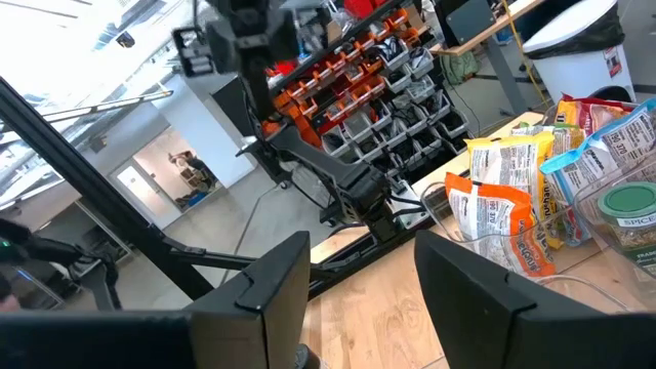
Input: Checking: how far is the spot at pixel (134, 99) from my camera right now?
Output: 460.3cm.
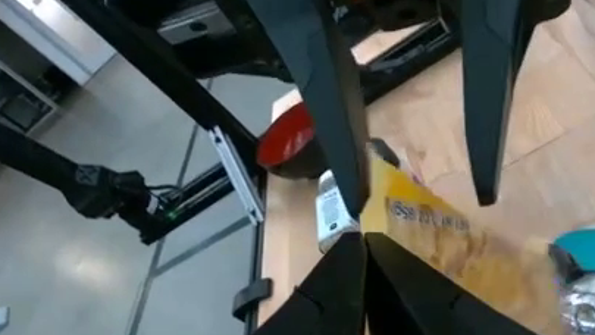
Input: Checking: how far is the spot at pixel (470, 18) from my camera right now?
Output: 11.6cm.
